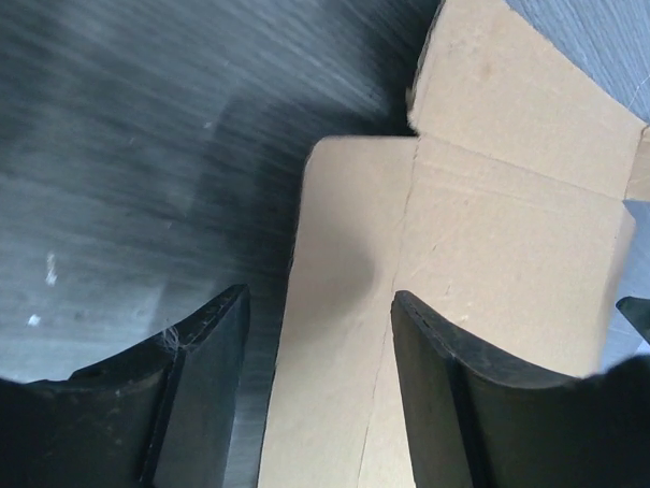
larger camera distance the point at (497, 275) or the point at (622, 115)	the point at (622, 115)
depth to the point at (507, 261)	24 centimetres
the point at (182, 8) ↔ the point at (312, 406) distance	15 centimetres
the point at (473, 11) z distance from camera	17 centimetres
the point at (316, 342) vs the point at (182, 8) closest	the point at (182, 8)
